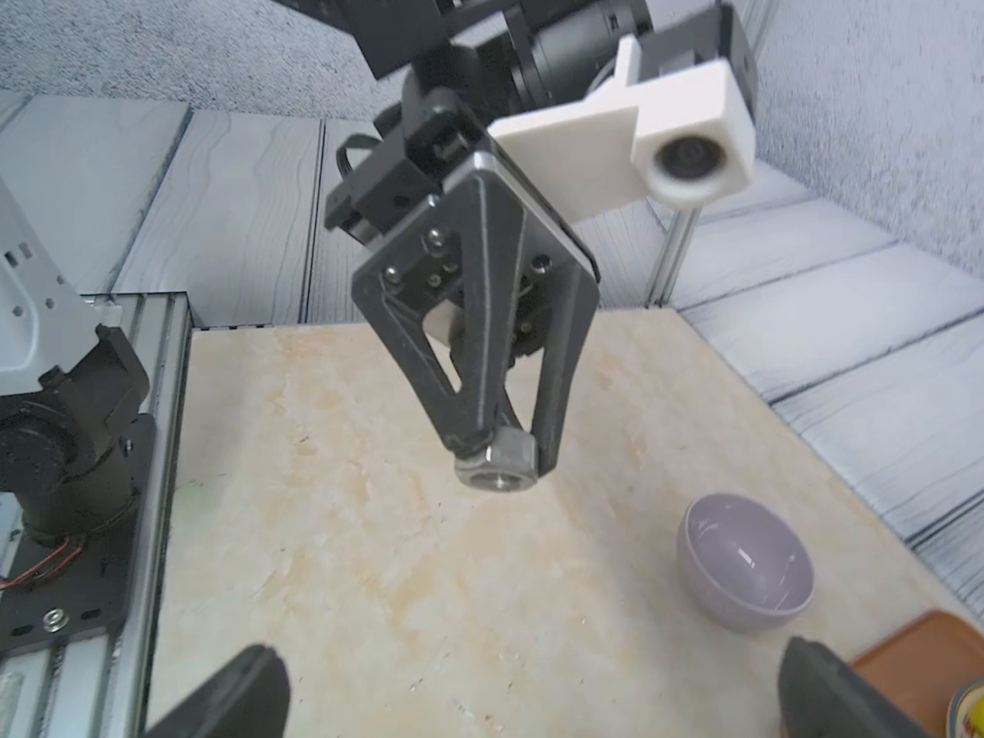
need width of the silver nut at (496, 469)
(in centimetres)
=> 2.4
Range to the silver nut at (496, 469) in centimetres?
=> 15.3
